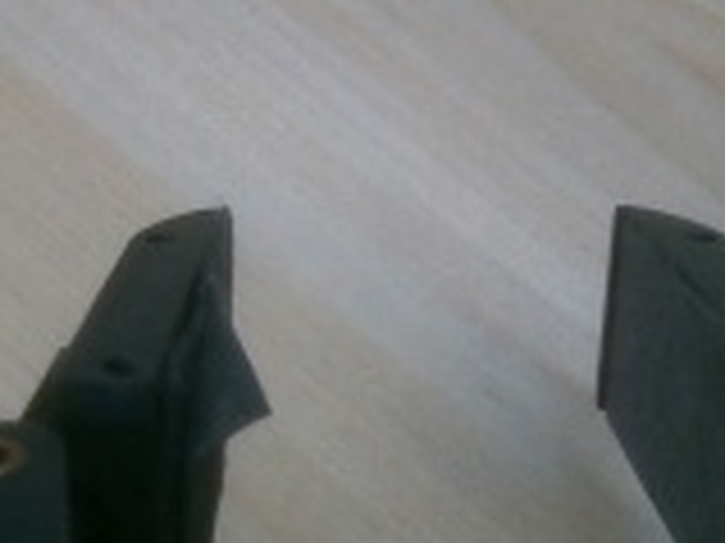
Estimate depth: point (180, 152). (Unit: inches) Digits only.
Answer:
6.0
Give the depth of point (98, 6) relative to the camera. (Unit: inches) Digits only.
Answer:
6.4
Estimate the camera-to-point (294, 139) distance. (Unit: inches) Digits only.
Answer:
5.9
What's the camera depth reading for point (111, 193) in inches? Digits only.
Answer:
5.9
